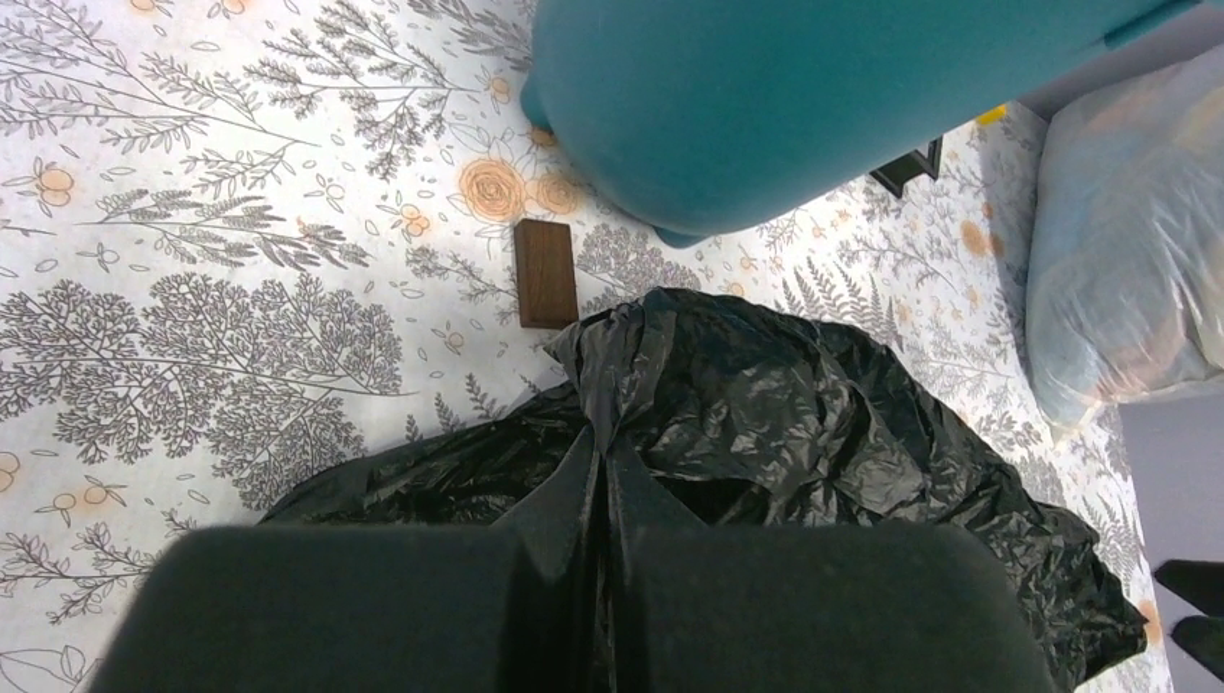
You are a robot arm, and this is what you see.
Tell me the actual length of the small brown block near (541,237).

6.1 centimetres

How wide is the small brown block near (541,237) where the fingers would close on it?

3.2 centimetres

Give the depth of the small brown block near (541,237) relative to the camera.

34.6 centimetres

